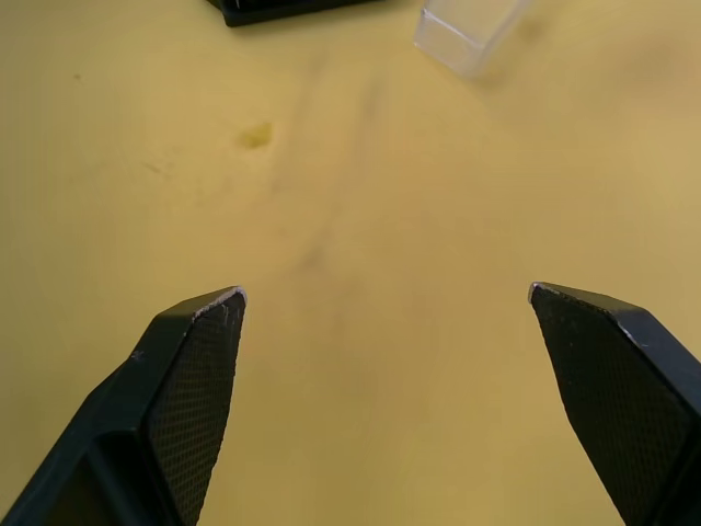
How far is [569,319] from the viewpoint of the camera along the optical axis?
0.088 metres

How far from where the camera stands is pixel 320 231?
185mm

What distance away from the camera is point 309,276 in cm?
17.9

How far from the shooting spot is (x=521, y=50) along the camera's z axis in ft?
0.692

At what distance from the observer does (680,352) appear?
0.065 metres

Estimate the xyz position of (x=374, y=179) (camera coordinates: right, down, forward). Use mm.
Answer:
(10, -37, 192)

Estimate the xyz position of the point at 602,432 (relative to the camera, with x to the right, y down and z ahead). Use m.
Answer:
(0.044, 0.030, 0.075)

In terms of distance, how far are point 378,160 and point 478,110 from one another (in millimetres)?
55

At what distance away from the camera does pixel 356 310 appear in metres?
0.172

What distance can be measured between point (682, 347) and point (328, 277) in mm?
128

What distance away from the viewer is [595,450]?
0.078 metres

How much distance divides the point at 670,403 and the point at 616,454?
1.8cm

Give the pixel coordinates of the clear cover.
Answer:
(468, 30)

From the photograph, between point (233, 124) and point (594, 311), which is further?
point (233, 124)

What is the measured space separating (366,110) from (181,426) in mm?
168

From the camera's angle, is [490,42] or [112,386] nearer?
[112,386]

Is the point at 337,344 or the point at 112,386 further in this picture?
the point at 337,344

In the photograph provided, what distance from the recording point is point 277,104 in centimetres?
20.0
